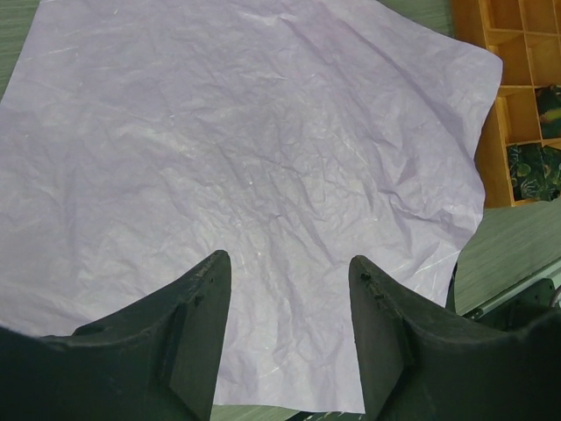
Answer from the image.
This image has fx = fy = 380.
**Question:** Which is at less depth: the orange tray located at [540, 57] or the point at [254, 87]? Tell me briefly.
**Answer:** The point at [254, 87], by the look of it.

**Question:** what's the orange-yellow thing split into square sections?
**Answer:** It's a compartment tray or organizer box.

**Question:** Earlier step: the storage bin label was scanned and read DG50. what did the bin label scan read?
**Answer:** The bin label read DG50.

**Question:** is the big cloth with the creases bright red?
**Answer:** No, it's pale lavender.

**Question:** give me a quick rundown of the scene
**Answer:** A wrinkled, light purple sheet is spread over a greenish surface and fills most of the view. A divided organizer with a few dark green crinkly items in it sits at the top right. Two dark gripper fingers reach in from the bottom.

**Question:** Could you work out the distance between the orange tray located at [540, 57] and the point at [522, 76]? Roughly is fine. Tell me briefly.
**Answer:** Around 83 mm, point to point.

